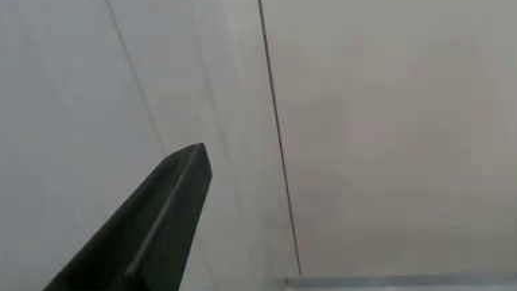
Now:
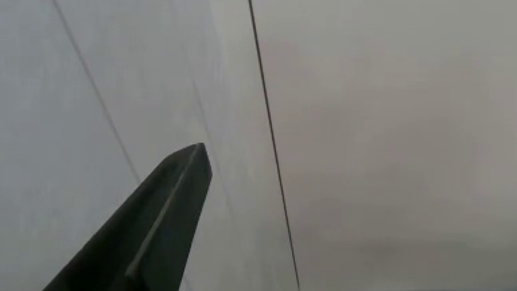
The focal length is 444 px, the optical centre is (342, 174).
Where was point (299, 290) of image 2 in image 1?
[300, 274]
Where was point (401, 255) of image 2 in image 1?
[399, 243]
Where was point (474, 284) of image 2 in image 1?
[469, 272]
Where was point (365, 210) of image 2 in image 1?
[364, 199]
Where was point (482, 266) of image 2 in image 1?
[476, 254]
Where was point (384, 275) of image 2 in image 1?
[382, 263]
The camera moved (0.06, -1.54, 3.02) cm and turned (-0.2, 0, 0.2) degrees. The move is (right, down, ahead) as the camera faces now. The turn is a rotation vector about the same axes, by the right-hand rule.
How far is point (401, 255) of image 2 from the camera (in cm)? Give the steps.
Same point in image 1: (399, 243)
Lens distortion: small
Without the rotation = (399, 243) rotated by (0.2, 0, -0.2) degrees = (399, 241)
Disparity in y = 241 - 255 = -14 px
Pixels from centre = 241 - 174 = 67 px
Depth = (focal length · move down - pixels from centre · move ahead) / disparity = (444 · (-1.54) - 67 · 3.02) / (-14) = (-683.76 - 202.34) / (-14) = -886.1 / (-14) = 63.3 cm
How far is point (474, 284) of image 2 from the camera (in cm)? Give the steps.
Same point in image 1: (469, 272)
Lens distortion: small
Without the rotation = (469, 272) rotated by (0.2, 0, -0.2) degrees = (469, 270)
Disparity in y = 270 - 284 = -14 px
Pixels from centre = 270 - 174 = 96 px
Depth = (focal length · move down - pixels from centre · move ahead) / disparity = (444 · (-1.54) - 96 · 3.02) / (-14) = (-683.76 - 289.92) / (-14) = -973.68 / (-14) = 69.5 cm
